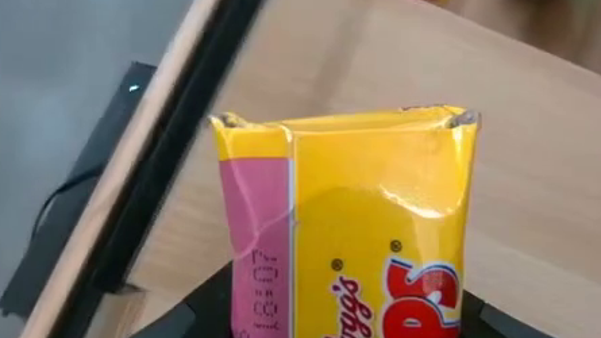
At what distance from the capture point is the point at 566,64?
24.4 centimetres

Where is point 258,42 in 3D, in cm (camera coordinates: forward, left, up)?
(23.3, 2.2, 6.6)

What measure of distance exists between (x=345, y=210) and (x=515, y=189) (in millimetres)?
191

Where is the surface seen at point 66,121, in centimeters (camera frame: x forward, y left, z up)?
(120.8, 65.7, 13.4)

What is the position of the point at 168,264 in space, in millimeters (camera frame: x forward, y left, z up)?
(198, 61, -44)

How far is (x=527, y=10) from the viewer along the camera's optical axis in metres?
0.42

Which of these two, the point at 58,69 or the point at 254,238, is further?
the point at 58,69

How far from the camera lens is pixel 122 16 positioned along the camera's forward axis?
1.29 metres

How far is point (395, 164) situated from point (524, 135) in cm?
19.7

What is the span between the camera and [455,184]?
65mm

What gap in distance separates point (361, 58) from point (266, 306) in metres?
0.19

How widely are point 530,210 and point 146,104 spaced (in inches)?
11.49

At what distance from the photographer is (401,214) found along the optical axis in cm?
6.4

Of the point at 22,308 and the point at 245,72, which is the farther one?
the point at 22,308

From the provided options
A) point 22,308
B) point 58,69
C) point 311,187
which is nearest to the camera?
point 311,187

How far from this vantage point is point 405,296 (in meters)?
0.06

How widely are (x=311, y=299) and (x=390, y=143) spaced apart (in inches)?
1.03

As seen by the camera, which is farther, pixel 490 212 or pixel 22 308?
pixel 22 308

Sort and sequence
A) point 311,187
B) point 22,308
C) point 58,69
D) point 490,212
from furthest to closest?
point 58,69, point 22,308, point 490,212, point 311,187

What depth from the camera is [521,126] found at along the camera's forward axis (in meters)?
0.23

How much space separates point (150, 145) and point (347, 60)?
0.19 m

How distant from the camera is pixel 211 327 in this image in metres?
0.06

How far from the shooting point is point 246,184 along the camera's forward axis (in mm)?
68
